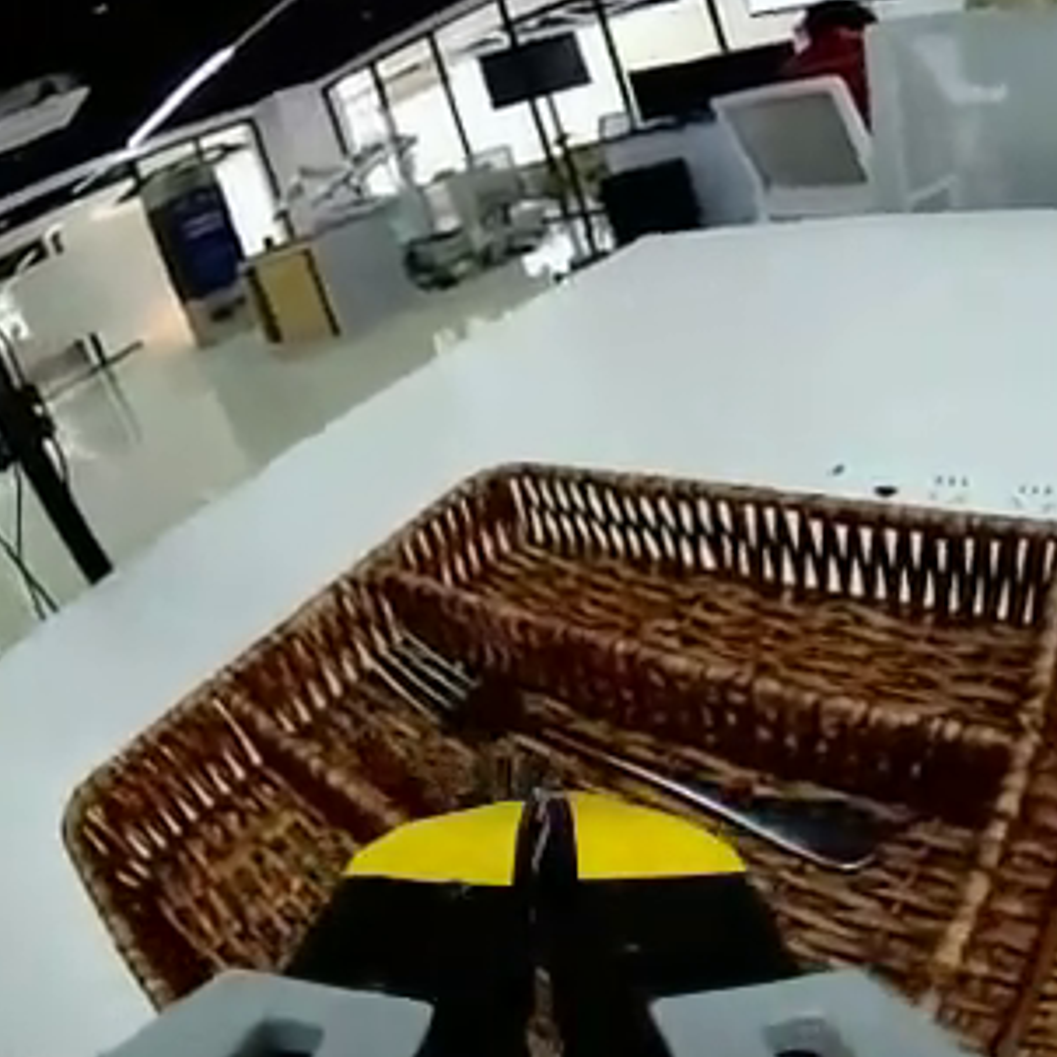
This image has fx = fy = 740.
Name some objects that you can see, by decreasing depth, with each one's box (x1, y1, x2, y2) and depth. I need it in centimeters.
- computer monitor: [626, 46, 791, 122], 400.7 cm
- computer monitor: [476, 32, 592, 108], 363.1 cm
- white office chair: [714, 77, 872, 220], 167.7 cm
- silver fork: [371, 630, 878, 872], 27.0 cm

